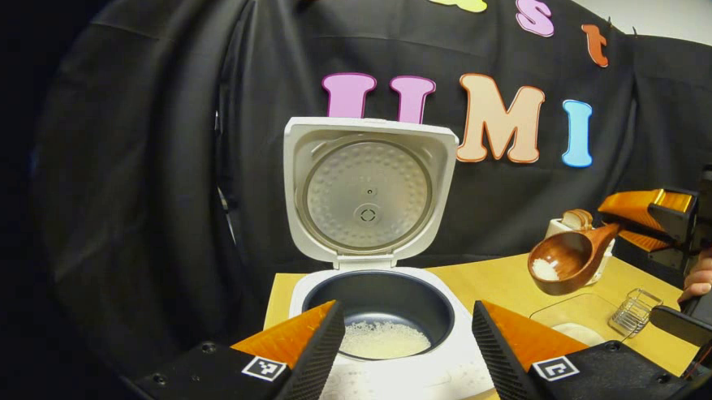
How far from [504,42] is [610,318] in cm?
88.6

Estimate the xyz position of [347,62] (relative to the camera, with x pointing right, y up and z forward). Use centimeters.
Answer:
(-4.0, 41.8, 61.0)

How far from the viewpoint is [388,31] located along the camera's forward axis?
569 mm

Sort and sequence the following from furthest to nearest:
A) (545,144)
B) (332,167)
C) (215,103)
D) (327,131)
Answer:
(545,144)
(215,103)
(332,167)
(327,131)

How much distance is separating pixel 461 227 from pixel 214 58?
0.880 m

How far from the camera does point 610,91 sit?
52.7 cm

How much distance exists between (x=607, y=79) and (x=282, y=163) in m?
1.193

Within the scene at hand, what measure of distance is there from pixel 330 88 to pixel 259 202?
382mm

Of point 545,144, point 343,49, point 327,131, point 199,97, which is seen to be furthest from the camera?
point 545,144

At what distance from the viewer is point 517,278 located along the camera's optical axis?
1.854 ft

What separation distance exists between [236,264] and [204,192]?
252 millimetres

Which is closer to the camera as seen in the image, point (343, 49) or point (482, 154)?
point (343, 49)

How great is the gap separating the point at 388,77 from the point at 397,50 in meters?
0.095

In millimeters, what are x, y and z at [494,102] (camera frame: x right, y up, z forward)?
(382, 319, 611)

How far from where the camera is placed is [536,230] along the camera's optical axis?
0.735 m

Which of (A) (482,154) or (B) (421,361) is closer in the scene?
(B) (421,361)

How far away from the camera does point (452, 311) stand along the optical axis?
27.7cm

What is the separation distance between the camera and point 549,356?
0.200ft

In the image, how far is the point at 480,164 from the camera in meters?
0.683

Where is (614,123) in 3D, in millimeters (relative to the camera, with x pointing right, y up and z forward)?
(941, 330, 556)

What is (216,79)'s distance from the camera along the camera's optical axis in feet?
1.643

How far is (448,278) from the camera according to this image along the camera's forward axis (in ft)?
2.005

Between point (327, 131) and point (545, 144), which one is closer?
point (327, 131)
